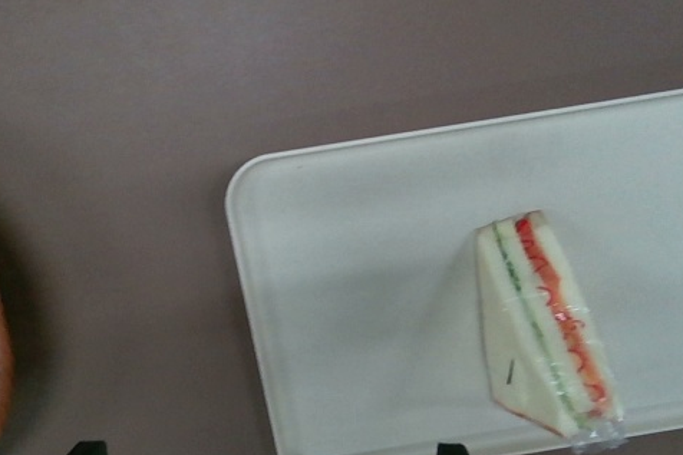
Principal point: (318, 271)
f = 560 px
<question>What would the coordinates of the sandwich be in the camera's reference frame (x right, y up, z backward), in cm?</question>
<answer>(14.3, -3.4, -34.5)</answer>
